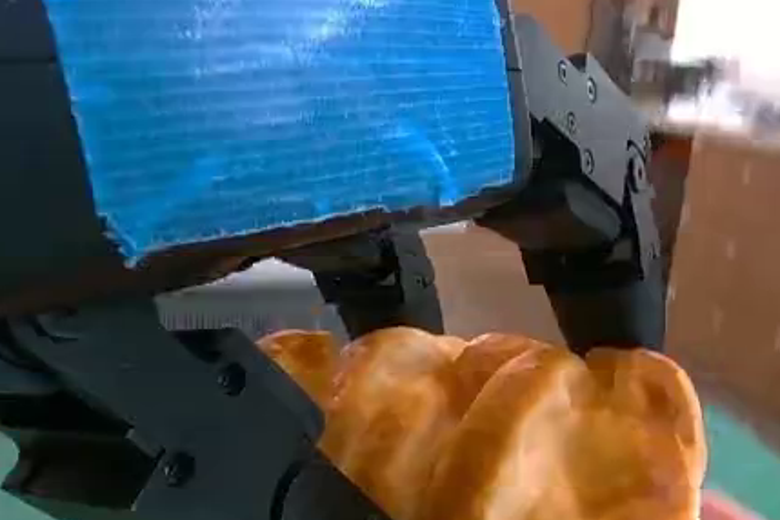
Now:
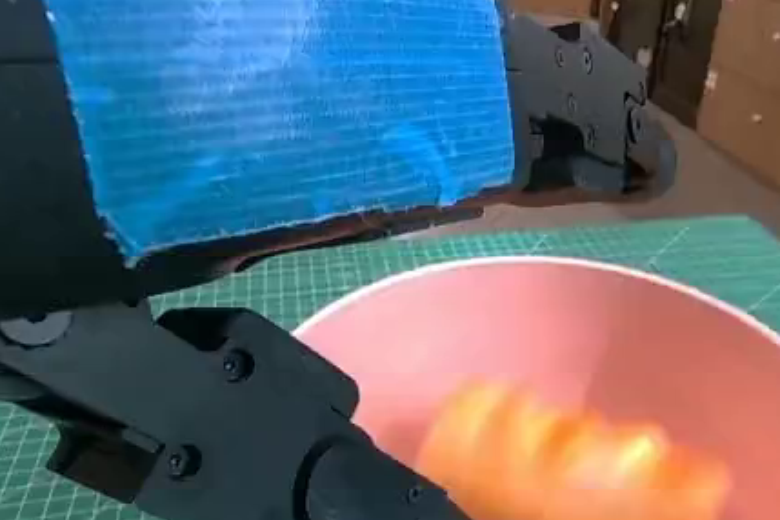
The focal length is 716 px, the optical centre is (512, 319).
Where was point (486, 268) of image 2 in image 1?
hidden
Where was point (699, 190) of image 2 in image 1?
hidden
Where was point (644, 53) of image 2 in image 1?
hidden
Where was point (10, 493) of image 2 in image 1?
out of view
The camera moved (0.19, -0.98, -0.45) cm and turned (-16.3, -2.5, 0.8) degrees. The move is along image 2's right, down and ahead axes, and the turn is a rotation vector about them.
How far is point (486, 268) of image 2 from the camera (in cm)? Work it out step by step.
In image 1: hidden, so can't triangulate
Estimated depth ≈ 29.4 cm
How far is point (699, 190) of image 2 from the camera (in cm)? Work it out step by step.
In image 1: hidden, so can't triangulate
Estimated depth ≈ 206.7 cm
